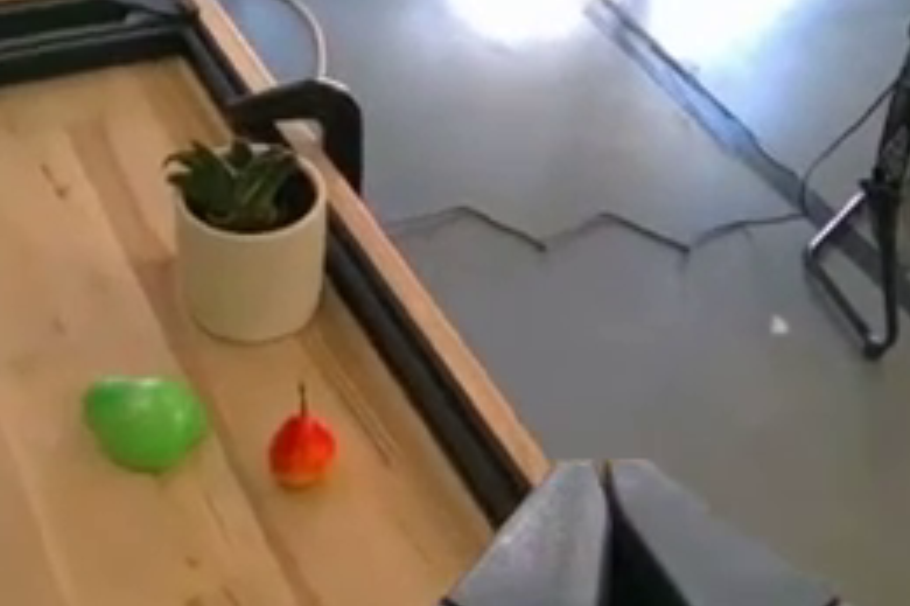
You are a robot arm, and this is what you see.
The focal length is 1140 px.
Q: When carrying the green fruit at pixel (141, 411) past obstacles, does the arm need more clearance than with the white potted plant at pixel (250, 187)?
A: no
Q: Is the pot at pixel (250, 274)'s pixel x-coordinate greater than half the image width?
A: no
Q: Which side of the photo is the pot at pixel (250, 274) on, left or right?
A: left
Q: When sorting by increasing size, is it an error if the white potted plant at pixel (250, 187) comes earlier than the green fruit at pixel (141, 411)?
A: yes
